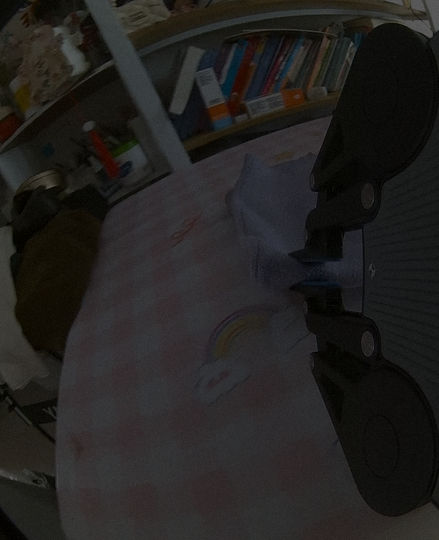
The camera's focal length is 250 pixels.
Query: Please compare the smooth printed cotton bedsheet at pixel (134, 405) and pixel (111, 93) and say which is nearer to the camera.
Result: The smooth printed cotton bedsheet at pixel (134, 405)
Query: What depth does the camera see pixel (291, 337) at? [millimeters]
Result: 156 mm
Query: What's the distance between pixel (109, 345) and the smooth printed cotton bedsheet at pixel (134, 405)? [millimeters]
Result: 73 mm
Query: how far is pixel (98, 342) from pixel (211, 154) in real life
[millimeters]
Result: 500 mm
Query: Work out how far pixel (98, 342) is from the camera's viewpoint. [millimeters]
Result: 213 mm
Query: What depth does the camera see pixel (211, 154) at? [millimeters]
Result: 564 mm
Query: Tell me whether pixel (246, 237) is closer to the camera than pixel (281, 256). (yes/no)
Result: No
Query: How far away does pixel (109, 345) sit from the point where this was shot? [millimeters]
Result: 206 mm
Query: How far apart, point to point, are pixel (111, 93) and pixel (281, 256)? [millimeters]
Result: 761 mm
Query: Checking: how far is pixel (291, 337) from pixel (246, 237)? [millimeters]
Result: 71 mm
